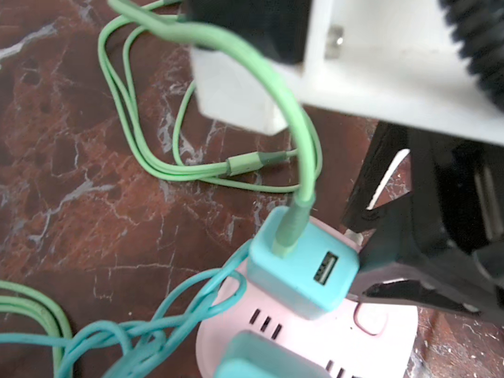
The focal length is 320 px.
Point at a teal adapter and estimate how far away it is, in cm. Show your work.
Pixel: (305, 278)
Edges: (255, 235), (346, 294)
Apparent size = √((346 - 255)² + (294 - 235)²) = 108 px
Actual size ≈ 4.1 cm
Distance = focal length × actual size / apparent size = 320 × 4.1 / 108 = 12.1 cm
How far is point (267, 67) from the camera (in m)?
0.074
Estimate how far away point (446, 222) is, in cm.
8.4
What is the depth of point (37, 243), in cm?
18.1
